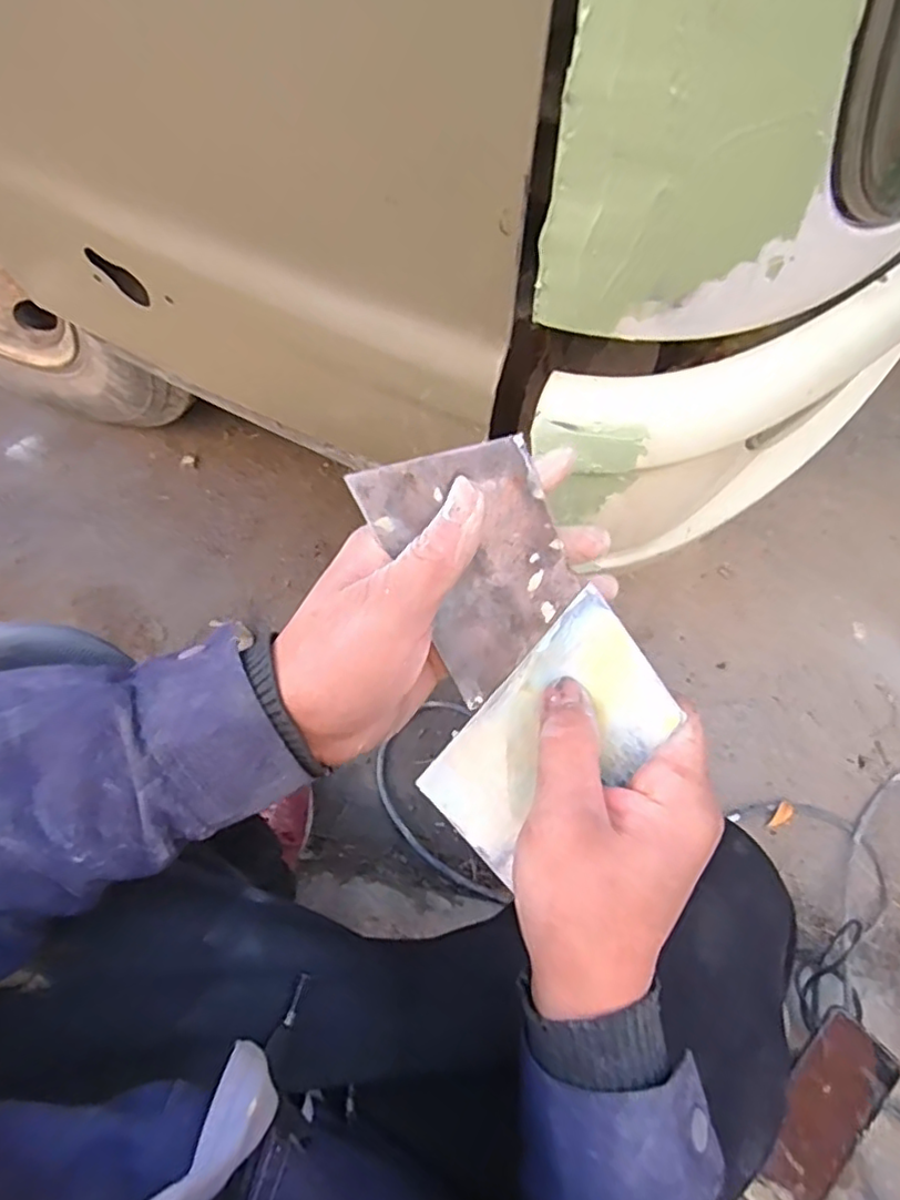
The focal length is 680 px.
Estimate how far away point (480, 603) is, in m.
0.307
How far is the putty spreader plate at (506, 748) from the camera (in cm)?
32.1
